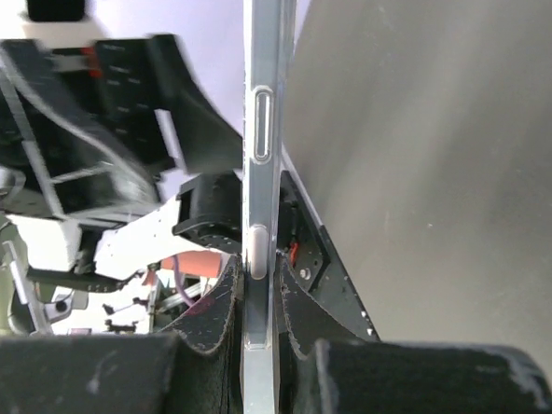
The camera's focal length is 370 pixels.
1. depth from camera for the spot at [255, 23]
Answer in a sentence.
The spot at [255, 23] appears at a camera distance of 87 millimeters.
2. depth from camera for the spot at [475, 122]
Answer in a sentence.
The spot at [475, 122] appears at a camera distance of 239 millimeters.
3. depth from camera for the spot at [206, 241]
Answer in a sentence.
The spot at [206, 241] appears at a camera distance of 416 millimeters.
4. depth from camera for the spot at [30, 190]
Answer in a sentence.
The spot at [30, 190] appears at a camera distance of 311 millimeters.
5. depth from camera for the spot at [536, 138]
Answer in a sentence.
The spot at [536, 138] appears at a camera distance of 199 millimeters.
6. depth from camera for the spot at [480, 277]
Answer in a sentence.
The spot at [480, 277] appears at a camera distance of 219 millimeters.
